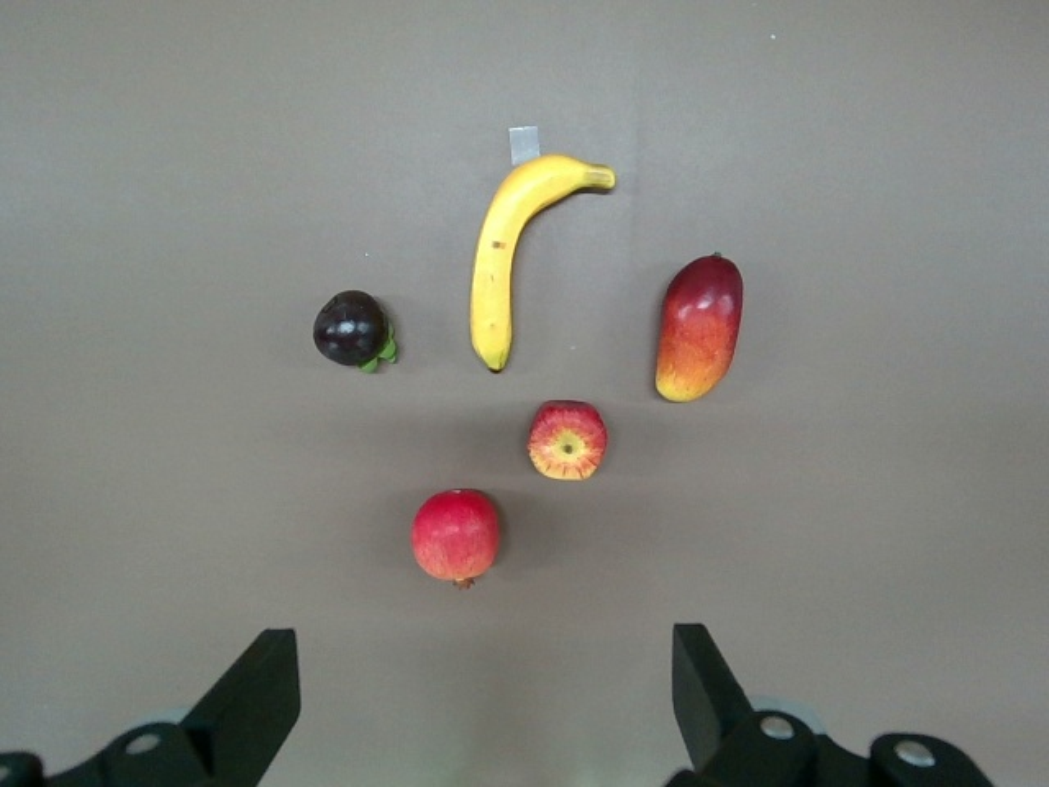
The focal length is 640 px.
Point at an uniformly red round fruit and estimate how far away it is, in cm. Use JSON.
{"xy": [456, 523], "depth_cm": 52.8}
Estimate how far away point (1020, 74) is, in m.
0.503
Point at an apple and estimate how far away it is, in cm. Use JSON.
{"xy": [569, 435], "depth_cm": 51.4}
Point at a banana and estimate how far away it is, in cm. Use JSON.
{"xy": [541, 181], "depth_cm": 50.0}
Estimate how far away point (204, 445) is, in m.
0.586
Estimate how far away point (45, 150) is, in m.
0.538
